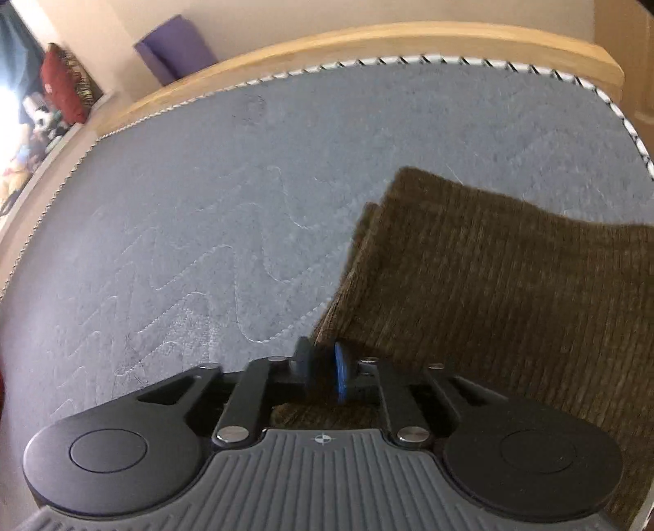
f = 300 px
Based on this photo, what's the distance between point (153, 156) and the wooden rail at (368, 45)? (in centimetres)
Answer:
About 43.0 centimetres.
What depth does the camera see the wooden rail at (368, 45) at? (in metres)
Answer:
About 0.356 metres.
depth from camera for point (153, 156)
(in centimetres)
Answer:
About 48.8 centimetres.
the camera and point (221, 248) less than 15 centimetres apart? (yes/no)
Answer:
No.
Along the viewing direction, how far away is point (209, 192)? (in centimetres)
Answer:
About 33.8 centimetres.
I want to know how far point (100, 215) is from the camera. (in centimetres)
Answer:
About 47.0 centimetres.
